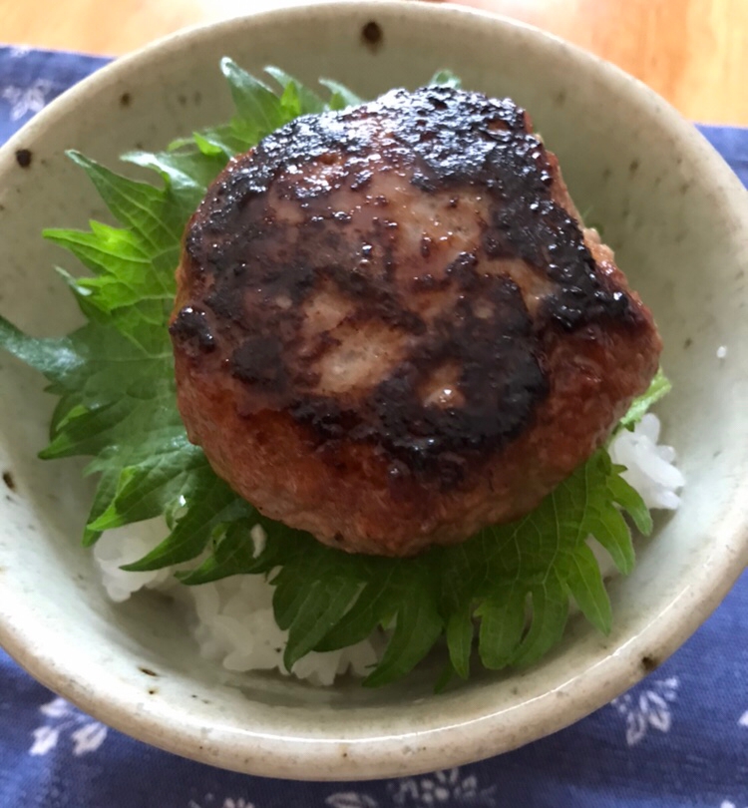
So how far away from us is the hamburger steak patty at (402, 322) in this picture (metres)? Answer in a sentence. The camera is separated from the hamburger steak patty at (402, 322) by 0.204 m.
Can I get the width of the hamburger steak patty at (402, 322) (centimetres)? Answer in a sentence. The hamburger steak patty at (402, 322) is roughly 8.0 cm across.
